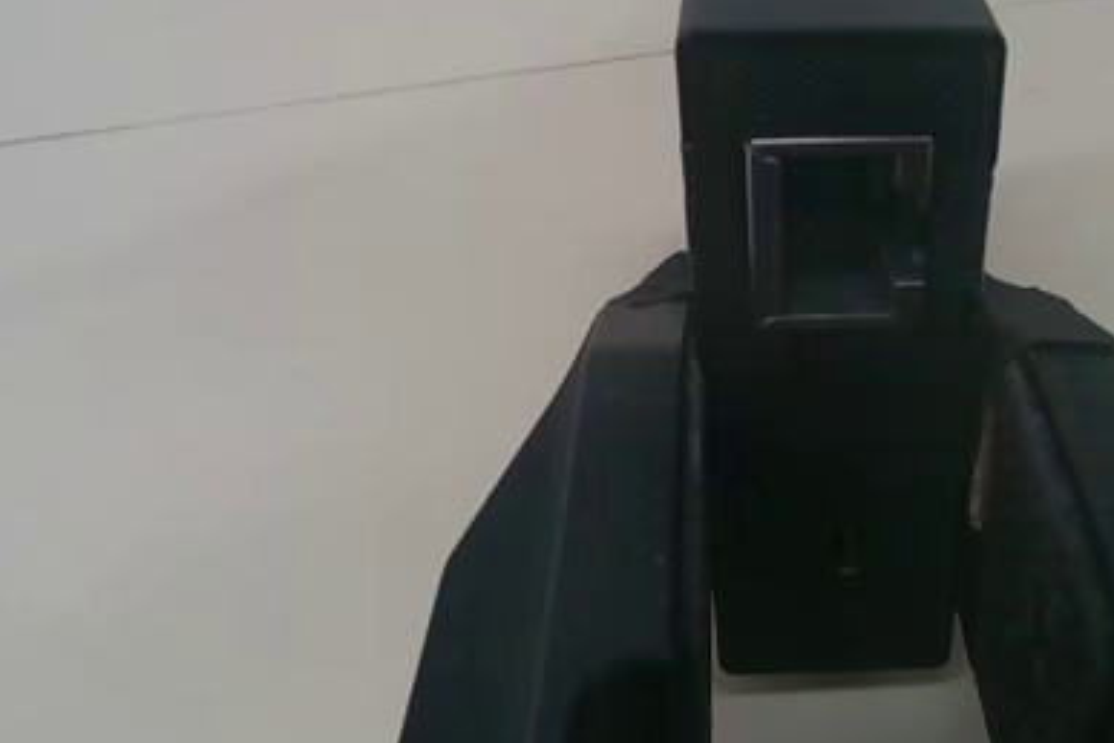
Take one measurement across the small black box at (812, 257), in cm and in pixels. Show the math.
Physical size ≈ 2.0 cm
Opposite edges: (692, 257), (983, 257)
Size in pixels = 983 - 692 = 291 px
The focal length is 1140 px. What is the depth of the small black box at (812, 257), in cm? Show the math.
Depth = focal length * physical size / size in pixels = 1140 * 2.0 / 291 = 7.8 cm
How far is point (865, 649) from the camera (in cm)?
9.0
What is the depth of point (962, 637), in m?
0.093
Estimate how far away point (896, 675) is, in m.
0.094
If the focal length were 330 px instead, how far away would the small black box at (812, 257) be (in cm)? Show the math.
Depth = focal length * physical size / size in pixels = 330 * 2.0 / 291 = 2.3 cm
